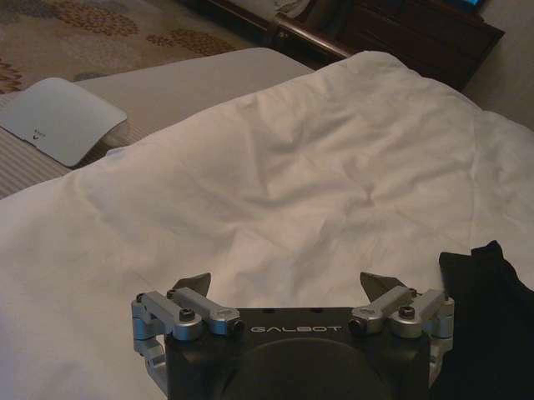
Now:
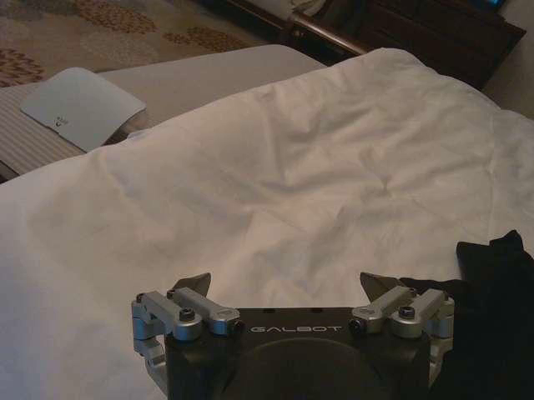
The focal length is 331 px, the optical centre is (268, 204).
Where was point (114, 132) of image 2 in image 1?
[95, 144]
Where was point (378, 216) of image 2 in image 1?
[361, 228]
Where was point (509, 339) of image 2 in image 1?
[490, 351]
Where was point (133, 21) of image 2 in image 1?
[114, 23]
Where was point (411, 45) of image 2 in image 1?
[394, 46]
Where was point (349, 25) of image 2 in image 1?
[333, 26]
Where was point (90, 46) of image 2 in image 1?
[70, 49]
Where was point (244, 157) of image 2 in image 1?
[225, 173]
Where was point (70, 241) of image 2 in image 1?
[43, 274]
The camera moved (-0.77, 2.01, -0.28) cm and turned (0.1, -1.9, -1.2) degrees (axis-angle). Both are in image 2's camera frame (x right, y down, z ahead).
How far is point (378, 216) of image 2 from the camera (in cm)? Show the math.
Same point in image 1: (361, 228)
Lens distortion: small
With the camera's turn undone = (361, 228) rotated by (-0.1, 1.9, 1.2) degrees = (372, 231)
Shift in y = 231 - 216 = 15 px
Pixels from centre = 231 - 204 = 27 px
Depth = (focal length * move down - pixels from centre * move ahead) / shift = (331 * 2.01 - 27 * (-0.28)) / 15 = (665.31 - (-7.56)) / 15 = 672.87 / 15 = 44.9 cm
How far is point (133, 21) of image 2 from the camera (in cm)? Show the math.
Same point in image 1: (114, 23)
Lens distortion: small
With the camera's turn undone = (114, 23) rotated by (-0.1, 1.9, 1.2) degrees = (131, 23)
Shift in x = 131 - 133 = -2 px, too small to triangulate
Estimated depth ~ 232.6 cm
